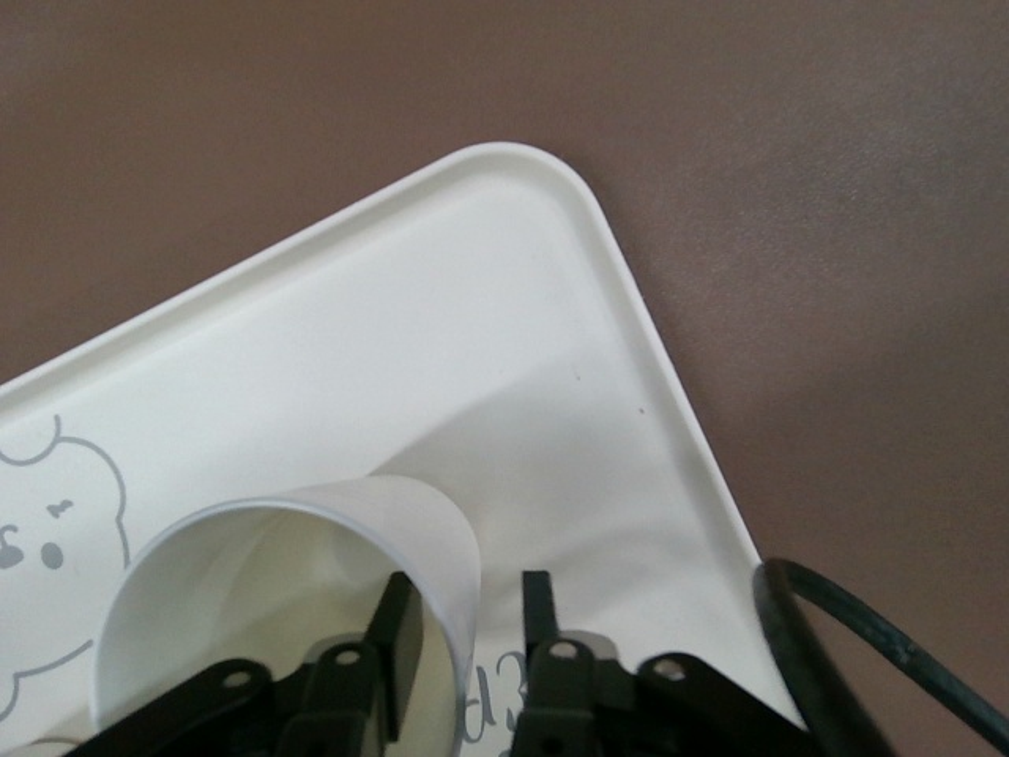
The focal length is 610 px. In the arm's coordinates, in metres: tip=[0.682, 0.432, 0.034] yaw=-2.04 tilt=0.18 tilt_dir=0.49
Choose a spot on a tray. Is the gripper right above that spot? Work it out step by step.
Tray: pixel (450, 335)
Going straight down, the gripper lands at: (469, 600)
Offset right in the picture ≈ -0.012 m
Offset up in the picture ≈ 0.074 m
Picture right, in the arm's axes = (cos(yaw), sin(yaw)) = (cos(-2.04), sin(-2.04)) = (-0.452, -0.892)
Picture up, in the arm's axes = (-sin(yaw), cos(yaw)) = (0.892, -0.452)
Move = offset right * picture right + offset up * picture up = -0.012 * (-0.452, -0.892) + 0.074 * (0.892, -0.452) = (0.071, -0.023) m
Target = tip + move = (0.682, 0.432) + (0.071, -0.023) = (0.753, 0.409) m
Length of the move = sqrt(0.071^2 + (-0.023)^2) = 0.075 m
Lined up (within 0.02 m)? 0.075 >= 0.02, so no
